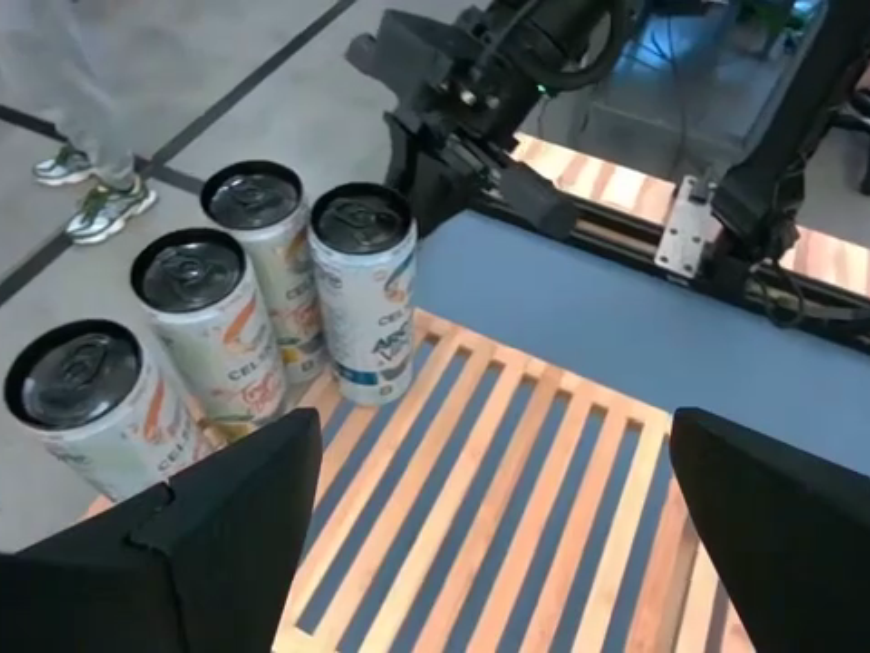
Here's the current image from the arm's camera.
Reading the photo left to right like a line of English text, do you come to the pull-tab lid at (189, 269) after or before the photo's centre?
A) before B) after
A
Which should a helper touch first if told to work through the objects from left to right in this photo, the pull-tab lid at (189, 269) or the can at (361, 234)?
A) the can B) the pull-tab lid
B
